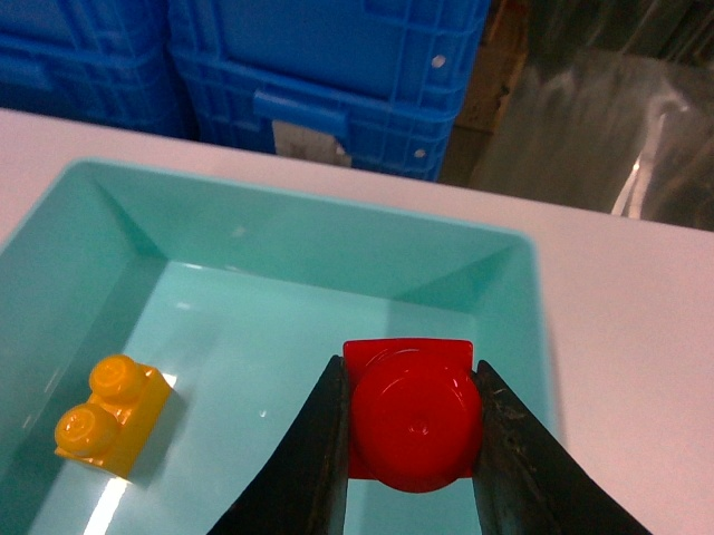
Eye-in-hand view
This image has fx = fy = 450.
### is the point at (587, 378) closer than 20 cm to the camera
nope

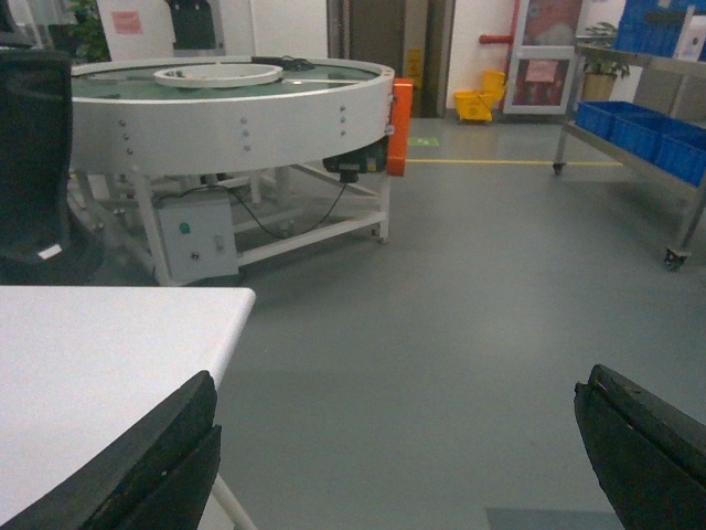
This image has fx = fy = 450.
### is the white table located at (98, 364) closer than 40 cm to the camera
nope

